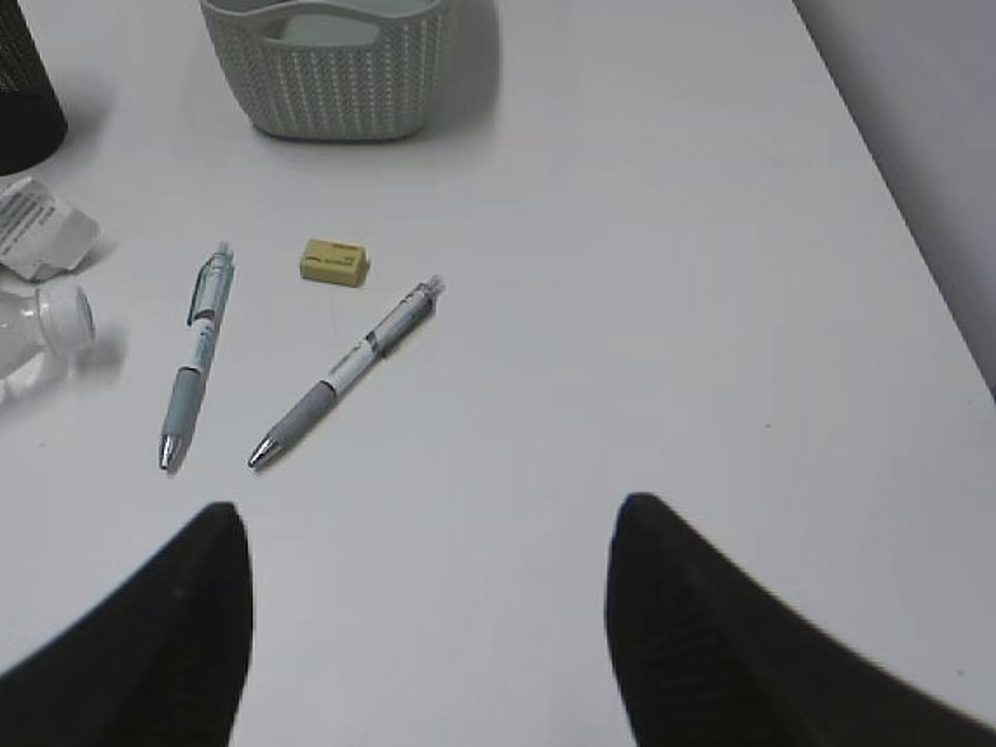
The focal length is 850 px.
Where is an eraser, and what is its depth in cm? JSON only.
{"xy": [335, 262], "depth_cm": 46.1}
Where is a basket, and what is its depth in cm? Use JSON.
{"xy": [316, 70], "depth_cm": 49.0}
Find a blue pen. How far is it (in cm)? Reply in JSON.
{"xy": [215, 278], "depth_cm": 45.9}
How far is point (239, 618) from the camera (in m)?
0.113
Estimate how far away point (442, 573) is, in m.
0.360
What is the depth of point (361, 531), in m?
0.373
